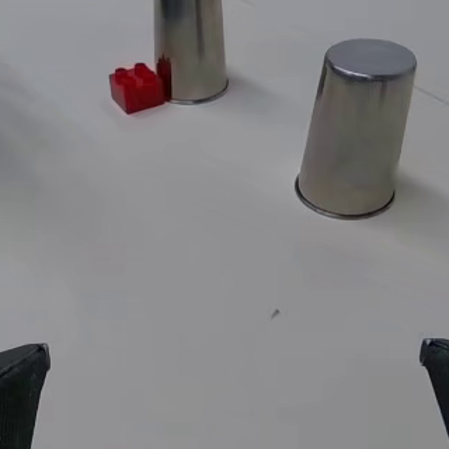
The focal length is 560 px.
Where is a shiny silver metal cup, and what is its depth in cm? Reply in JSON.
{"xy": [361, 110], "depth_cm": 25.8}
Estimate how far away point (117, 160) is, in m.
0.35
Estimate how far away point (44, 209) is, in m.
0.32
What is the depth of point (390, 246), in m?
0.29
